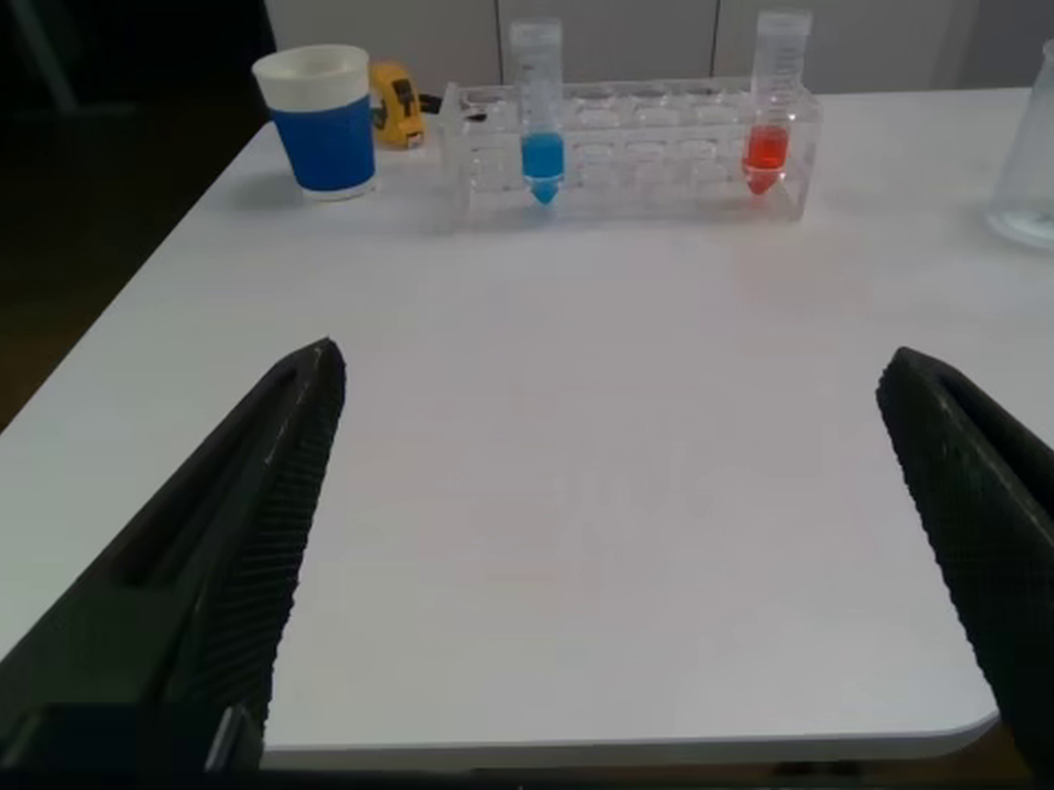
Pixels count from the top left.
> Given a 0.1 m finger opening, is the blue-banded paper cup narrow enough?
Yep
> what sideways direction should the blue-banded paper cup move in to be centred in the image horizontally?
Right
